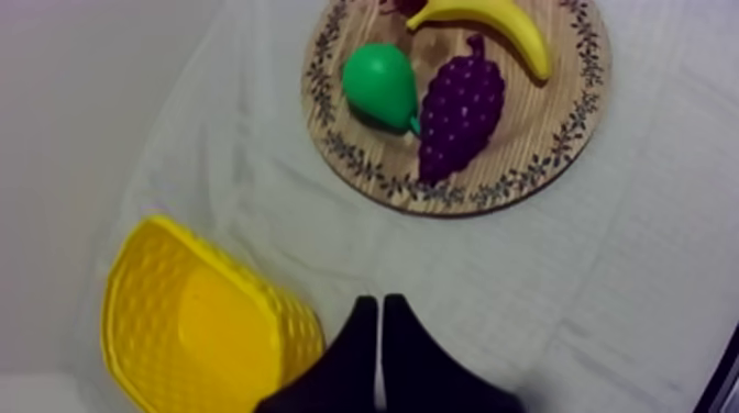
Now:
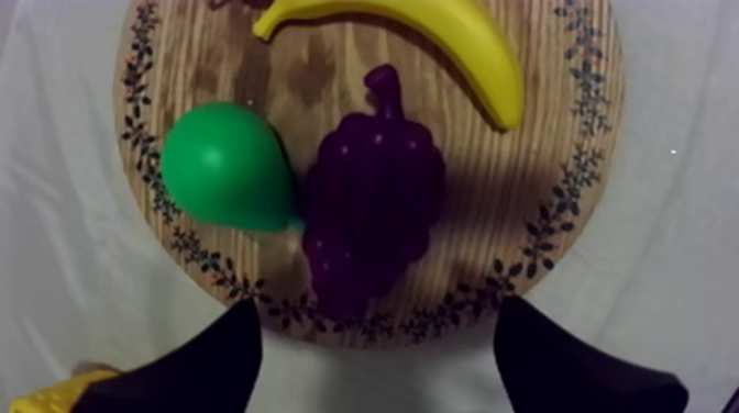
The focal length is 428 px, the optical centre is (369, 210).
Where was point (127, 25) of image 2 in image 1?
[325, 13]
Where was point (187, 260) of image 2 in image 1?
[330, 150]
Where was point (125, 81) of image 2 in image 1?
[317, 43]
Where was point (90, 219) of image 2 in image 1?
[257, 130]
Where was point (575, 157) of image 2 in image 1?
[582, 97]
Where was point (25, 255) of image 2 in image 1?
[179, 160]
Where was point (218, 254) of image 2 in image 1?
[354, 147]
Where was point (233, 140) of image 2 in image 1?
[392, 57]
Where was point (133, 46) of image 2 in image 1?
[327, 25]
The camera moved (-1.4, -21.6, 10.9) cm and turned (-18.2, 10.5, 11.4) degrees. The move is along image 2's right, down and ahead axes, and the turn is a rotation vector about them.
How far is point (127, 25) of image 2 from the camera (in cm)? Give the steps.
Same point in image 1: (325, 13)
Lens distortion: too large to triangulate
Depth by eye ≈ 26.1 cm
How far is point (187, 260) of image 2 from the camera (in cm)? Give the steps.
Same point in image 1: (330, 150)
Lens distortion: too large to triangulate
Depth by eye ≈ 28.2 cm
